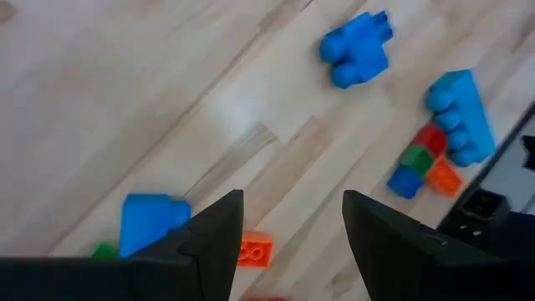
<question>Rotating the image by a full turn, which half holds the small blue block at 405,182, left or right?
[A] left [B] right</question>
<answer>[B] right</answer>
<question>To tow the chunky blue plastic brick at 352,49 toward the nearer side edge of the picture, do you pull it right?
[A] no [B] yes</question>
<answer>[B] yes</answer>
<question>On which side of the chunky blue plastic brick at 352,49, left or right as the camera sees it, should a brace go so it doesn't tip when the gripper pulls it sideways?
[A] right [B] left</question>
<answer>[B] left</answer>
<question>If the robot must leave behind whichever item appears nearer the top of the photo, which of the chunky blue plastic brick at 352,49 or the small blue block at 405,182 does it take?
[A] the small blue block [B] the chunky blue plastic brick</question>
<answer>[A] the small blue block</answer>
<question>Suppose a toy car drives from the small blue block at 405,182 straight to the photo's left side. Does it have to cross the middle of the photo?
[A] no [B] yes</question>
<answer>[B] yes</answer>
<question>Claim one: the orange block at 257,241 sits left of the chunky blue block at 454,99. Claim two: the orange block at 257,241 sits right of the chunky blue block at 454,99. Which claim is true, the first claim or the second claim?
[A] the first claim [B] the second claim</question>
<answer>[A] the first claim</answer>
